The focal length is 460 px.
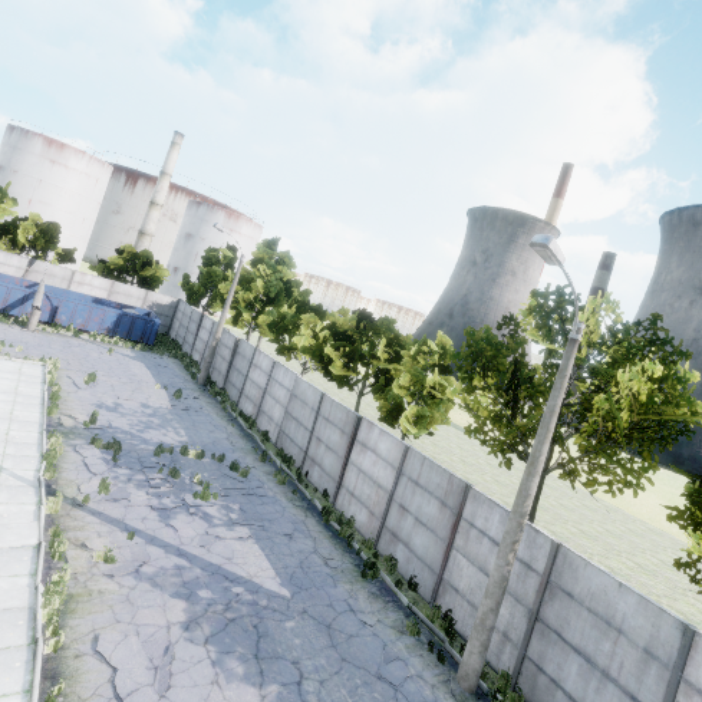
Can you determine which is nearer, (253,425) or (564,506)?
(253,425)

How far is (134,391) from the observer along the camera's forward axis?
25.2 metres

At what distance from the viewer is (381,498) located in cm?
1684

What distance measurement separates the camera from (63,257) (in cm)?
4023

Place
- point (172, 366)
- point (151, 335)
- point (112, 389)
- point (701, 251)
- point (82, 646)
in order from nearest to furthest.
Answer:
point (82, 646), point (112, 389), point (172, 366), point (151, 335), point (701, 251)

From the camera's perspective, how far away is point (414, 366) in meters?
23.6

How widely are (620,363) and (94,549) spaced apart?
15.6 meters

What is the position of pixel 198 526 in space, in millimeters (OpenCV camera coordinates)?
(-4550, 5190, 14553)

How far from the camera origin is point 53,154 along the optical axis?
2352 inches

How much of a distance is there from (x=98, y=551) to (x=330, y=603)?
5.95 m

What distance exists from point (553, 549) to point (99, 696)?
9.74 metres

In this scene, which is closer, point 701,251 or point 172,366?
point 172,366

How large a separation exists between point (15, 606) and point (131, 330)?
29215 millimetres

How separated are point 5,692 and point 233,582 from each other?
5113 millimetres

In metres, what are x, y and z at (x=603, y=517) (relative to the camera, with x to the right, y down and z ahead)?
(16.41, 10.65, 30.36)

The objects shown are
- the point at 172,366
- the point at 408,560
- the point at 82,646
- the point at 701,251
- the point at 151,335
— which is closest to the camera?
the point at 82,646

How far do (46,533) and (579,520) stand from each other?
2698 cm

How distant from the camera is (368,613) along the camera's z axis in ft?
42.7

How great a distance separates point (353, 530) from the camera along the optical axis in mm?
17483

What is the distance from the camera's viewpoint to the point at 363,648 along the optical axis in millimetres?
11687

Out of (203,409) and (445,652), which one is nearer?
(445,652)

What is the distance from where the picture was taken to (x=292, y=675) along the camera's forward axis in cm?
1024

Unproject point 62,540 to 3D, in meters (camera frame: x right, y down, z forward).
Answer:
(-6.77, 4.39, 11.52)
